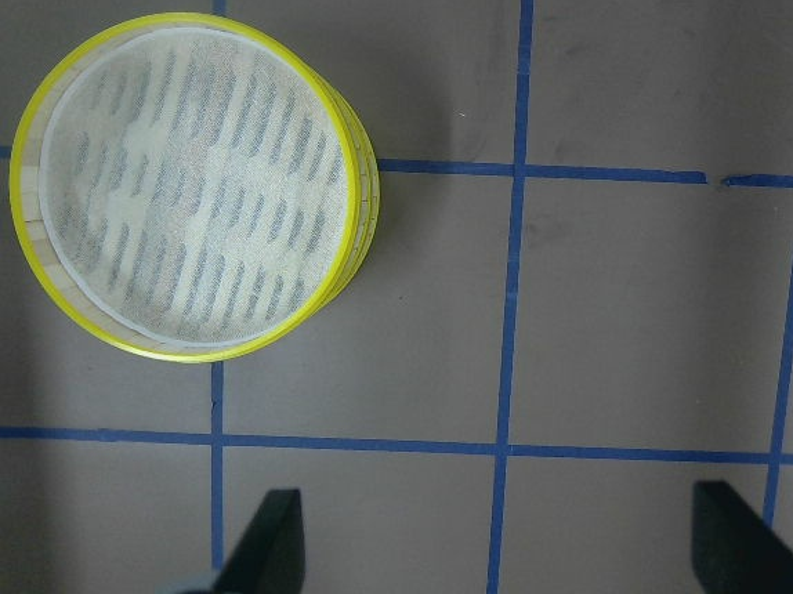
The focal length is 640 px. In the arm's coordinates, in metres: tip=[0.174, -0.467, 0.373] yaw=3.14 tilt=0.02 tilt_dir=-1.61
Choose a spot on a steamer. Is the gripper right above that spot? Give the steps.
Steamer: pixel (194, 350)
Spot straight below the gripper: (461, 298)
Offset right in the picture ≈ -0.180 m
Offset up in the picture ≈ -0.016 m
Picture right, in the arm's axes = (cos(yaw), sin(yaw)) = (cos(3.14), sin(3.14)) = (-1.000, 0.002)
Picture up, in the arm's axes = (-sin(yaw), cos(yaw)) = (-0.002, -1.000)
Move = offset right * picture right + offset up * picture up = -0.180 * (-1.000, 0.002) + (-0.016) * (-0.002, -1.000) = (0.180, 0.016) m
Goal = tip + move = (0.174, -0.467) + (0.180, 0.016) = (0.354, -0.451) m
Length of the move = sqrt(0.180^2 + 0.016^2) = 0.181 m
Lined up (within 0.02 m)? 0.181 >= 0.02, so no
